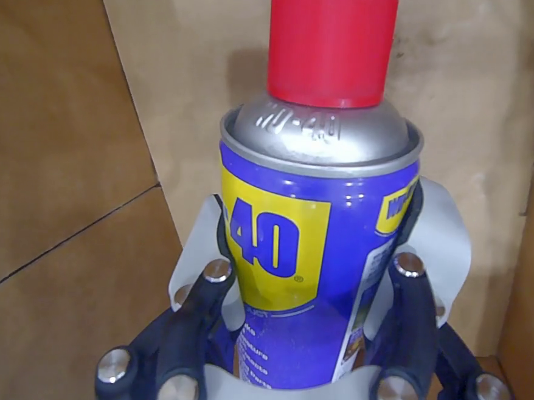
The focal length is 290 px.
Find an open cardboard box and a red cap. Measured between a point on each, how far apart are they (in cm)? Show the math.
Open cardboard box: pixel (13, 101), depth: about 11.0 cm
Red cap: pixel (331, 47), depth: about 6.8 cm
Difference in the image plane: about 12.2 cm
Depth difference = 11.0 - 6.8 = 4.2 cm
Straight-line distance = sqrt(difference in the image plane^2 + depth difference^2) = sqrt(12.2^2 + 4.2^2) = 12.9 cm
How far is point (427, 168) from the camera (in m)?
0.154
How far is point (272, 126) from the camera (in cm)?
7.7
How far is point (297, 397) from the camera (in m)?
0.058
